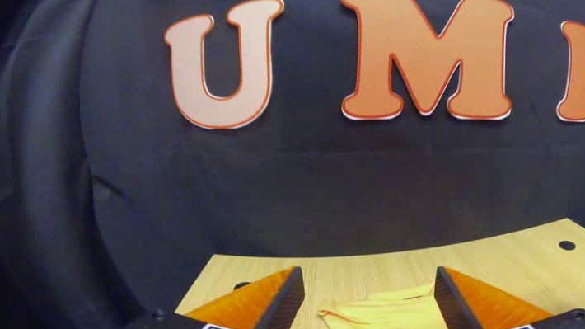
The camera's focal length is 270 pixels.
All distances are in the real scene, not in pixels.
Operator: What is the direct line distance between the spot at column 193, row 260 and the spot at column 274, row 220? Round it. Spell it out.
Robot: Twenty-six centimetres
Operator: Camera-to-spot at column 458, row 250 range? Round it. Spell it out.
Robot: Forty-nine centimetres
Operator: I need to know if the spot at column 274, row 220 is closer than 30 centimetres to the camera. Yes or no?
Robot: No
